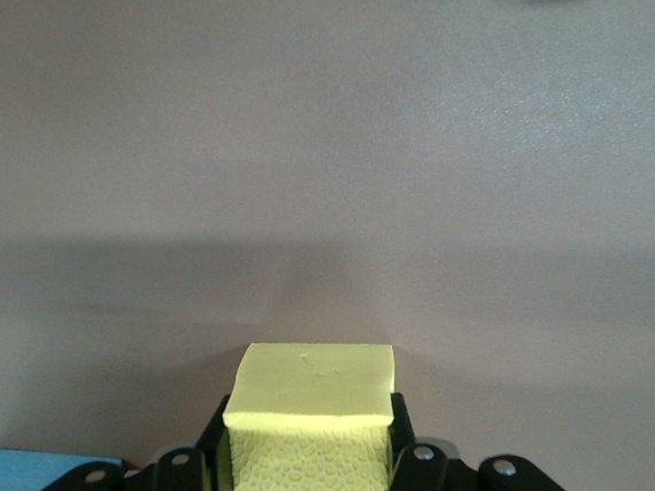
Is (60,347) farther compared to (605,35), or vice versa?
(60,347)

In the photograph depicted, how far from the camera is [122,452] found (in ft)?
0.66

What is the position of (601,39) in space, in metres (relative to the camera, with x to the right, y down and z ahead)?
(0.105, -0.079, 0.166)

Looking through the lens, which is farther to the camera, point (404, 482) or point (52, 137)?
point (52, 137)

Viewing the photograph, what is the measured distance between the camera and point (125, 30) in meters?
0.18

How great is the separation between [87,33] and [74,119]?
0.03 meters

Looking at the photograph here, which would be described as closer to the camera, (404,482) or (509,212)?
(404,482)

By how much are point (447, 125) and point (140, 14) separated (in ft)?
0.42

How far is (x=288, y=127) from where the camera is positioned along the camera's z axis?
17.7cm

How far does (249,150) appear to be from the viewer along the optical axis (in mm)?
179

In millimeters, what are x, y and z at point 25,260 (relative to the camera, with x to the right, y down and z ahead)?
(-128, 7, 191)

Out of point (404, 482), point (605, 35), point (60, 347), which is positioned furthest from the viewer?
point (60, 347)

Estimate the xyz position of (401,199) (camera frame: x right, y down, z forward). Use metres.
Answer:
(0.030, -0.019, 0.178)

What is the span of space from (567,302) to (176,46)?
188 millimetres

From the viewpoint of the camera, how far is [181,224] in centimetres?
18.4

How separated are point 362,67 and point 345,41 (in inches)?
0.47

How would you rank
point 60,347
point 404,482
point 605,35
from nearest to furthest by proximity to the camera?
1. point 404,482
2. point 605,35
3. point 60,347

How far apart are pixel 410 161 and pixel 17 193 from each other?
0.16m

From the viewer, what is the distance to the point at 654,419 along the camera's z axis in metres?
0.18

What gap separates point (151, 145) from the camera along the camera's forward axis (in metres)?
0.18

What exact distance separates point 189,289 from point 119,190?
1.95 inches

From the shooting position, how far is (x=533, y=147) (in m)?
0.17

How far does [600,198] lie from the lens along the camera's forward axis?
173 mm
